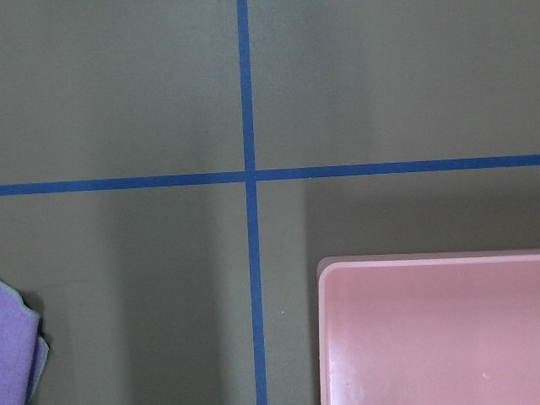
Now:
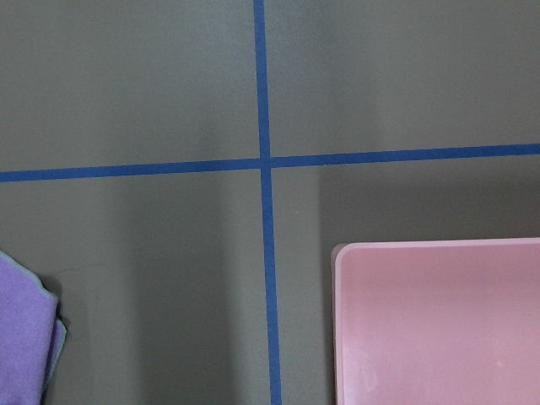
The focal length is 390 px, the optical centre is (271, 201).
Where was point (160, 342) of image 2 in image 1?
[145, 358]
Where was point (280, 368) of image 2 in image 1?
[266, 383]
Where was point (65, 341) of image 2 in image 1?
[47, 358]
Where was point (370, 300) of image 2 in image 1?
[357, 314]
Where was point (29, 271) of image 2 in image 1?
[10, 287]
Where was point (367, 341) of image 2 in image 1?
[353, 355]
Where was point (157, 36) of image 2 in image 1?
[139, 48]
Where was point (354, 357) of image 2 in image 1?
[341, 371]
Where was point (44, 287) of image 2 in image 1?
[25, 304]
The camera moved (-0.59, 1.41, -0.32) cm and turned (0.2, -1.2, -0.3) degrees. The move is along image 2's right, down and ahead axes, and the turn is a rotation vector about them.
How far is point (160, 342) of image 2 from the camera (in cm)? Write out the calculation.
In image 1: (145, 358)
Lens distortion: small
With the camera's turn undone = (145, 358) rotated by (-0.2, 1.2, 0.3) degrees = (153, 358)
Parallax in y = 358 - 342 = 16 px
Pixels from centre = 358 - 201 = 157 px
Depth = (focal length × move down - pixels from centre × move ahead) / parallax = (390 × 1.41 - 157 × (-0.32)) / 16 = (549.9 - (-50.24)) / 16 = 600.14 / 16 = 37.5 cm
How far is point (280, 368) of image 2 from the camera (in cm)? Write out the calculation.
In image 1: (266, 383)
Lens distortion: small
With the camera's turn undone = (266, 383) rotated by (-0.2, 1.2, 0.3) degrees = (273, 385)
Parallax in y = 385 - 368 = 17 px
Pixels from centre = 385 - 201 = 184 px
Depth = (focal length × move down - pixels from centre × move ahead) / parallax = (390 × 1.41 - 184 × (-0.32)) / 17 = (549.9 - (-58.88)) / 17 = 608.78 / 17 = 35.8 cm
